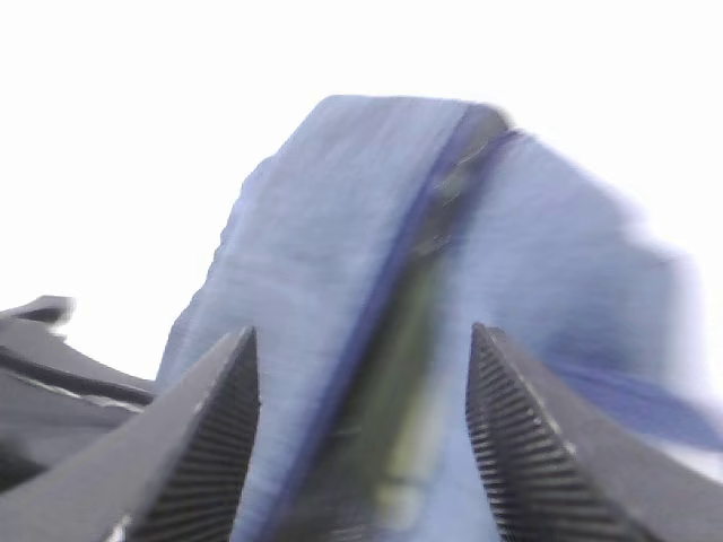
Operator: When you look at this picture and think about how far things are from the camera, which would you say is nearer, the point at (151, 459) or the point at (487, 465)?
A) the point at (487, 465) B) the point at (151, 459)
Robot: B)
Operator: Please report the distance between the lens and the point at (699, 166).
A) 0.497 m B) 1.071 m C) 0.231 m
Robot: C)
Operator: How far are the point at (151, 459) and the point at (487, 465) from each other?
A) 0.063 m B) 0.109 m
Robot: A)
